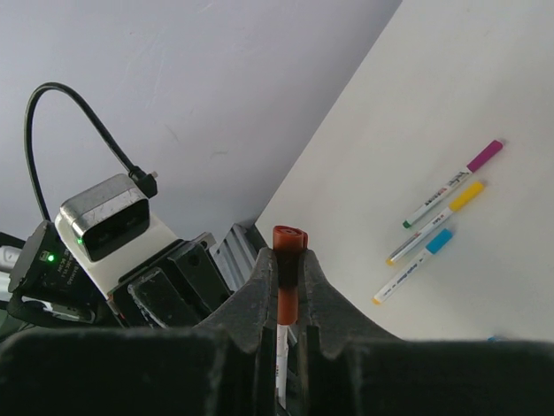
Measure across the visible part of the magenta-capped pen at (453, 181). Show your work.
Physical span ≈ 14.2 cm
Edges: (404, 226), (500, 141)
Span in the image = √((500 − 404)² + (226 − 141)²) = 128 px
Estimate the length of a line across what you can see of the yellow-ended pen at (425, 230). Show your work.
Physical span ≈ 14.0 cm
Edges: (388, 263), (481, 183)
Span in the image = √((481 − 388)² + (263 − 183)²) = 123 px
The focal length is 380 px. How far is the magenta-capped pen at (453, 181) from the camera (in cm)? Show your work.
Depth = focal length × physical span ÷ span in the image = 380 × 14.2 ÷ 128 = 42.2 cm
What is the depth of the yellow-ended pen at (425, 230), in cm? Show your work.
Depth = focal length × physical span ÷ span in the image = 380 × 14.0 ÷ 123 = 43.3 cm
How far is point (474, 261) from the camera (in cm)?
39.2
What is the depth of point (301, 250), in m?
0.139
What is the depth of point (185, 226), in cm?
81.6
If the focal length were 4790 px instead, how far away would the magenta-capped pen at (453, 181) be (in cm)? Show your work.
Depth = focal length × physical span ÷ span in the image = 4790 × 14.2 ÷ 128 = 531.4 cm
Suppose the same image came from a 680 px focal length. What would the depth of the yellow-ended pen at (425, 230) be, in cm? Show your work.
Depth = focal length × physical span ÷ span in the image = 680 × 14.0 ÷ 123 = 77.4 cm
